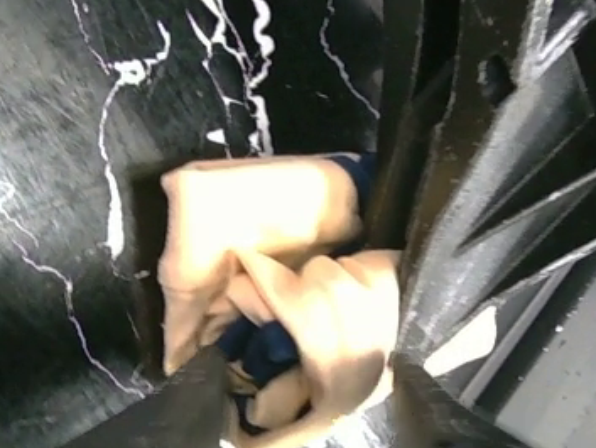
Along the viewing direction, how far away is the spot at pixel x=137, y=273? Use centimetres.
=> 14.8 cm
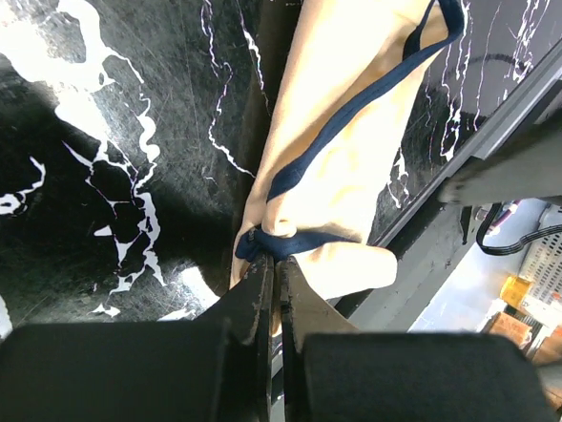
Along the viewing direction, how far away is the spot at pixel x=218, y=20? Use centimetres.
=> 10.4 cm
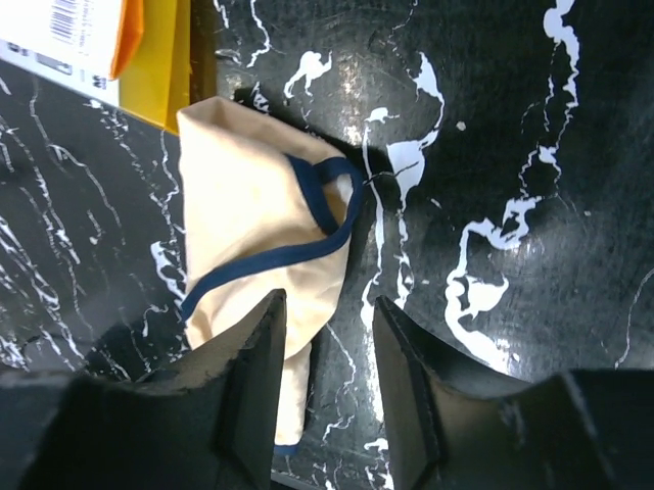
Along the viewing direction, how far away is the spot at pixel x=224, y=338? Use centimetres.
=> 9.8 cm
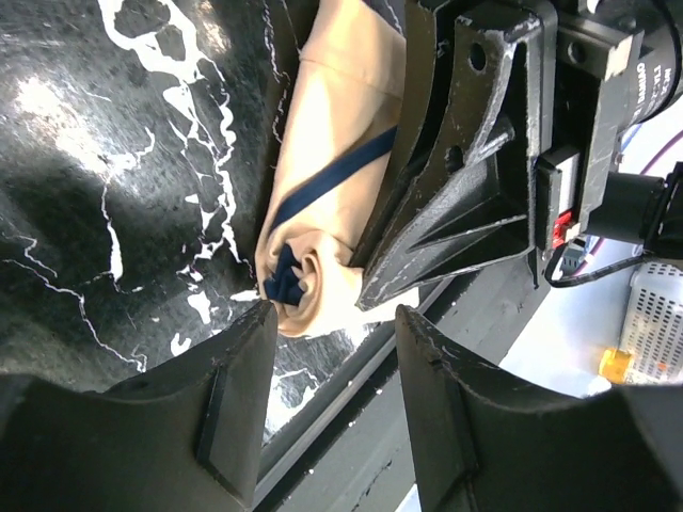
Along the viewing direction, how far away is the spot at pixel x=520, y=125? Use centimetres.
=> 12.9 cm
